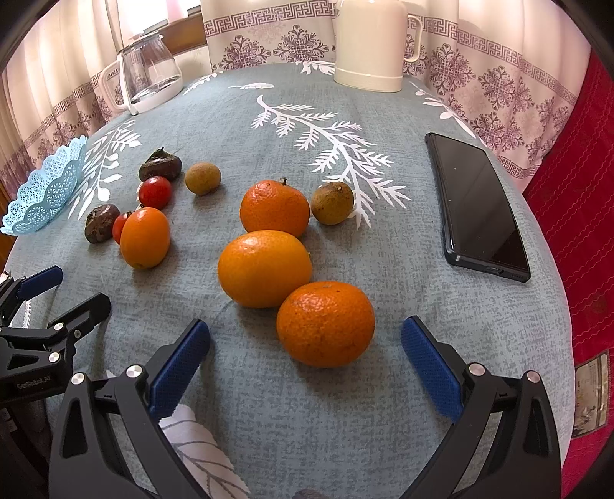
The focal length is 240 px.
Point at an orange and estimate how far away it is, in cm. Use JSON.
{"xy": [327, 321], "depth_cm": 8.1}
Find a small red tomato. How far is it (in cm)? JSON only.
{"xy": [154, 193], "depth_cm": 15.6}
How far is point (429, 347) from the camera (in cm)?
7.7
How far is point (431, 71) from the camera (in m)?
0.402
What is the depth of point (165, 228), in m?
0.132
